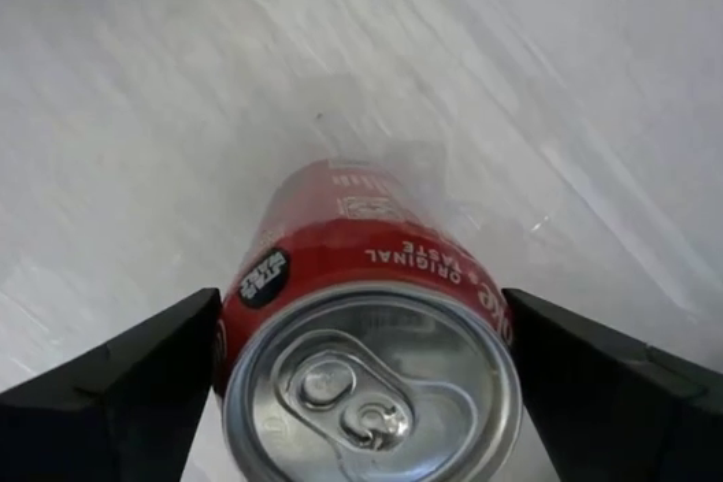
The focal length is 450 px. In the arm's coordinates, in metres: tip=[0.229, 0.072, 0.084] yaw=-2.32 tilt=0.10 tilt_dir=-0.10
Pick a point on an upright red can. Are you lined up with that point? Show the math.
Upright red can: at (369, 330)
Spot straight below the gripper: (369, 312)
Offset right in the picture: about -0.001 m
Offset up in the picture: about 0.009 m (as if seen from straight overhead; perspective puts the point's pixel below the landing spot)
Picture right, in the arm's axes = (cos(yaw), sin(yaw)) = (cos(-2.32), sin(-2.32)) = (-0.681, -0.732)
Picture up, in the arm's axes = (-sin(yaw), cos(yaw)) = (0.732, -0.681)
Move = offset right * picture right + offset up * picture up = -0.001 * (-0.681, -0.732) + 0.009 * (0.732, -0.681) = (0.007, -0.005) m
New position = tip + move = (0.229, 0.072) + (0.007, -0.005) = (0.236, 0.067) m
Length of the move = sqrt(0.007^2 + (-0.005)^2) = 0.009 m
Lined up (within 0.02 m)? 0.009 < 0.02, so yes
